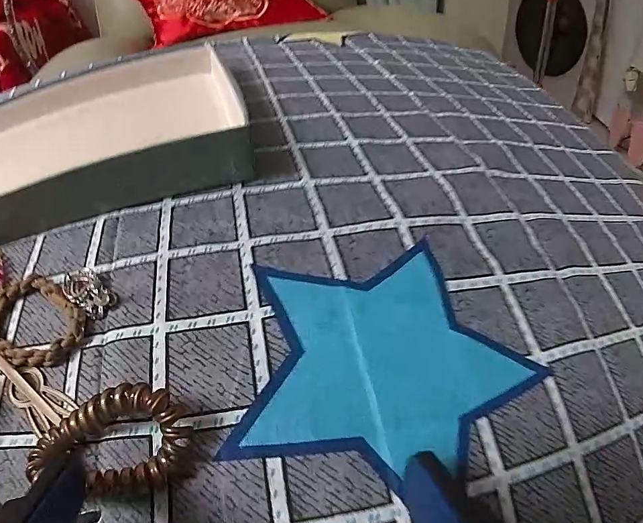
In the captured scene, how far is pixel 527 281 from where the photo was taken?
0.625 feet

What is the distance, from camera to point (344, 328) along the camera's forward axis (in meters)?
0.163

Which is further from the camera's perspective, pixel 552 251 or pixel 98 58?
pixel 98 58

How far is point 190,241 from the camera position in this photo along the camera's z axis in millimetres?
195

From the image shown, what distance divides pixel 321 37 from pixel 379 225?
0.372 metres

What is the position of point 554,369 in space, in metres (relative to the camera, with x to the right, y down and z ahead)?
(0.104, 0.041, 0.156)

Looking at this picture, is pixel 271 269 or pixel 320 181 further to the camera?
pixel 320 181

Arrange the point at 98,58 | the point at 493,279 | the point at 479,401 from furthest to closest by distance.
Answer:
the point at 98,58 → the point at 493,279 → the point at 479,401

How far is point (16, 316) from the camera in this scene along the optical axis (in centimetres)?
15.9

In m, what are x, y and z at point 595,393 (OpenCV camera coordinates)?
(0.126, 0.050, 0.149)

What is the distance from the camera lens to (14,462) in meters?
0.110

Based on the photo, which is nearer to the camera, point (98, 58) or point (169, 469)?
point (169, 469)

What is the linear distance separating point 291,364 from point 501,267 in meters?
0.118

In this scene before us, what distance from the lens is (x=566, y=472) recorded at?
0.409 ft

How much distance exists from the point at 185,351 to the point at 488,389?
0.121 m

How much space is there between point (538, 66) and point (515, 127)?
140.6cm

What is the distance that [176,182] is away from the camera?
21.4cm

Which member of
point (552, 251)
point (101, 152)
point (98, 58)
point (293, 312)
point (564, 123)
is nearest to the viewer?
point (293, 312)

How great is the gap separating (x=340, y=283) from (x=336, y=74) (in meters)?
0.267

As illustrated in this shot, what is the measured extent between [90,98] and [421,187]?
31.6cm

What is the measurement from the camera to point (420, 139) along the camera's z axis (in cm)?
27.9

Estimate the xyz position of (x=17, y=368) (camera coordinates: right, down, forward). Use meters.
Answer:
(-0.129, 0.041, 0.137)

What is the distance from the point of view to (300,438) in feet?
0.427
